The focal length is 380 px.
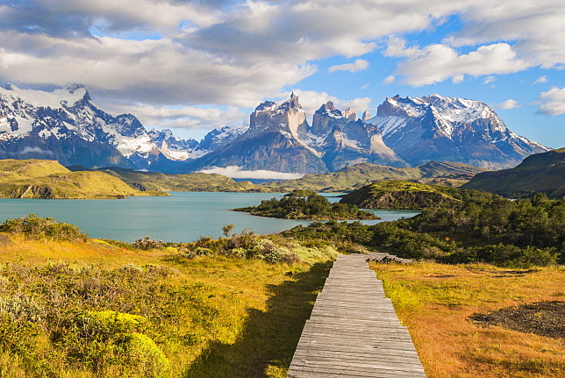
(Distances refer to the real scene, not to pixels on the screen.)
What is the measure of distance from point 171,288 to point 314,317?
8.08m

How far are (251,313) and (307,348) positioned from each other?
7.11 meters

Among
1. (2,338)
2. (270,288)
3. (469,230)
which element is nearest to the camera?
(2,338)

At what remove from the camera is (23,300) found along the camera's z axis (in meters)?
12.0

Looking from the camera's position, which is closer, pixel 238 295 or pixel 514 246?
pixel 238 295

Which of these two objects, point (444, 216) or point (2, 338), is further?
point (444, 216)

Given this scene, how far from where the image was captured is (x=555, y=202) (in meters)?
67.1

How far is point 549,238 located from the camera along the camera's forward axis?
177 ft

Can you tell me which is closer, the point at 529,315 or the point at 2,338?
the point at 2,338

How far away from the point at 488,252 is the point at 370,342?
3871 centimetres

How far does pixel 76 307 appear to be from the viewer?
12674 mm

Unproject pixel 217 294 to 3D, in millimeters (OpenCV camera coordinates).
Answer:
(-3773, 5943, 20665)

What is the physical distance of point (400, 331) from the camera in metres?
14.7

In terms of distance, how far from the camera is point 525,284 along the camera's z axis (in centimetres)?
2918

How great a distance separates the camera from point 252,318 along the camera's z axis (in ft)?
60.6

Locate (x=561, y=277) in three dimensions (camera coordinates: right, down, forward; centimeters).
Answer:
(1987, 667, 3138)

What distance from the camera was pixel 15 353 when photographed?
9551mm

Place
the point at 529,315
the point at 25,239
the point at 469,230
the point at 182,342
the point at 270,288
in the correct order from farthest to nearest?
the point at 469,230
the point at 25,239
the point at 270,288
the point at 529,315
the point at 182,342

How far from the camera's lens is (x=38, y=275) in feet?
54.4

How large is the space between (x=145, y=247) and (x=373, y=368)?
3795cm

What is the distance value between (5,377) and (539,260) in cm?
4641

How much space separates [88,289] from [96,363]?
5.32 metres

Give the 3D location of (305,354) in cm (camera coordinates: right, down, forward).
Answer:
(64, 530, 1212)
